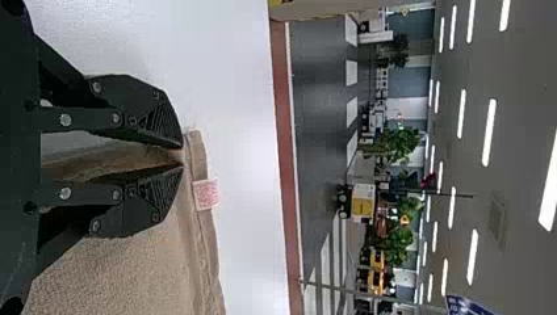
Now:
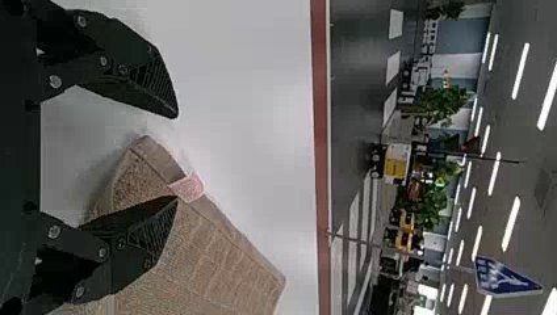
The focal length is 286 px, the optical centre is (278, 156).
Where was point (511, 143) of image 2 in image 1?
[464, 179]
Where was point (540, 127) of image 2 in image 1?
[485, 163]
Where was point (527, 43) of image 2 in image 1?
[463, 90]
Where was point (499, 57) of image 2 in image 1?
[443, 100]
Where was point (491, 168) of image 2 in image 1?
[449, 203]
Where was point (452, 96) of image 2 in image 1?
[407, 136]
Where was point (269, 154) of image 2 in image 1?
[234, 241]
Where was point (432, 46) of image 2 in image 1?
[385, 91]
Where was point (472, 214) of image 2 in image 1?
[437, 247]
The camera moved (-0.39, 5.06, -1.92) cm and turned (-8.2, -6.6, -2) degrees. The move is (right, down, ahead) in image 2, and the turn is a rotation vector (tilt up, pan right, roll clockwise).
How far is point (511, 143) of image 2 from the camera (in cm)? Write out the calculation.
In image 1: (464, 179)
Lens distortion: small
Corrected for the turn = (464, 179) rotated by (8.2, 6.6, 2) degrees = (514, 146)
Disparity in x = 514 − 511 = 3 px, too small to triangulate
Depth by eye ≈ 639.7 cm
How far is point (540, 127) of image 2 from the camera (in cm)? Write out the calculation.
In image 1: (485, 163)
Lens distortion: small
Corrected for the turn = (485, 163) rotated by (8.2, 6.6, 2) degrees = (542, 129)
Disparity in x = 542 − 540 = 2 px, too small to triangulate
Depth by eye ≈ 484.4 cm
